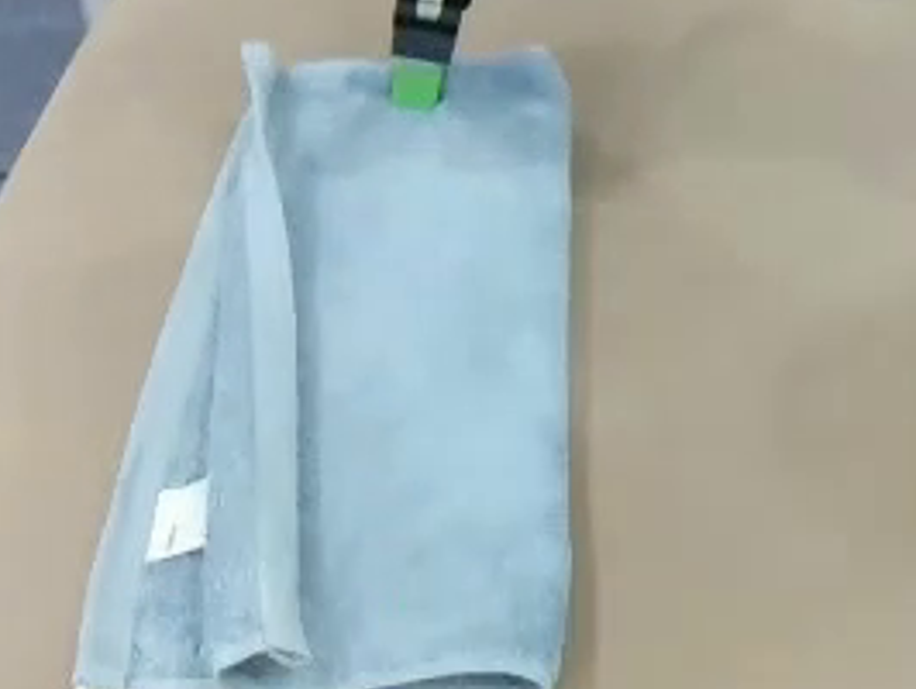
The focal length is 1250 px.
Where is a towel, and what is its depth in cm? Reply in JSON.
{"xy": [339, 525], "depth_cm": 45.3}
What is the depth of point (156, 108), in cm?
60.3
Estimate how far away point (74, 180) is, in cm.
56.5
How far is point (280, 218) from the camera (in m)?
0.537
